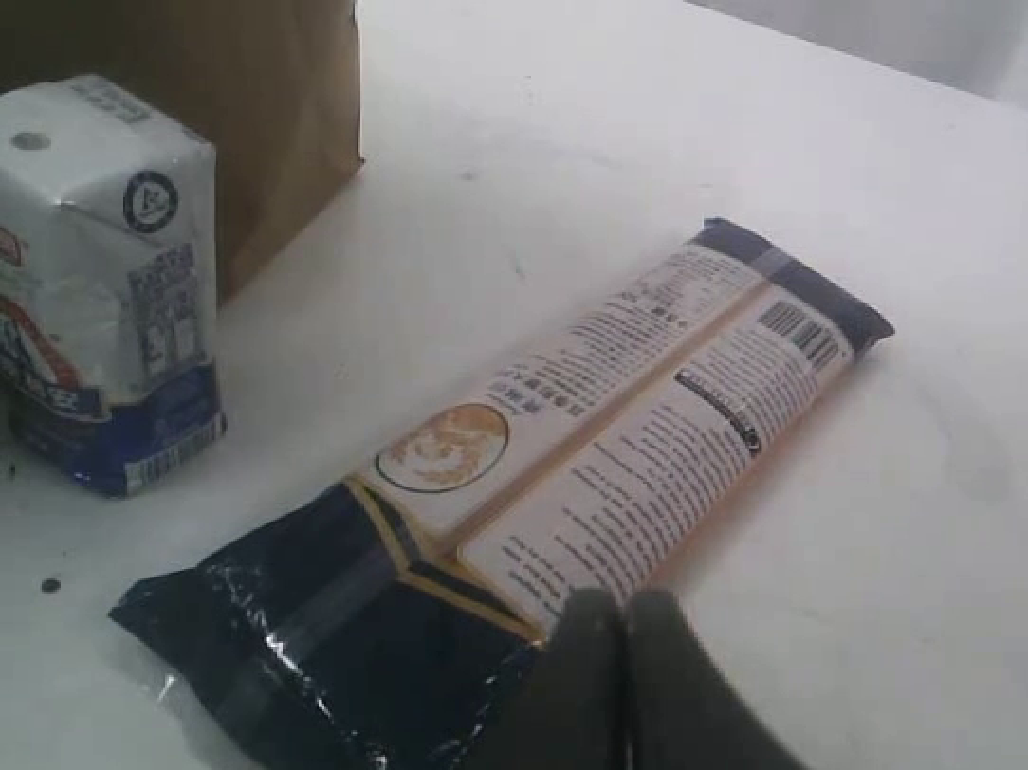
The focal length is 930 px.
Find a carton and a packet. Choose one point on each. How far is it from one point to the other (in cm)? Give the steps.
Carton: pixel (105, 285), depth ≈ 23.1 cm
Packet: pixel (571, 476), depth ≈ 29.1 cm
Difference across the image ≈ 12.3 cm
Depth difference = 29.1 - 23.1 = 6.0 cm
Total distance = √(difference across the image² + depth difference²) = √(12.3² + 6.0²) = 13.7 cm
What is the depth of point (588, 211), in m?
0.452
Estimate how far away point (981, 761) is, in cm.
28.5
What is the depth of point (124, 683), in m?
0.241
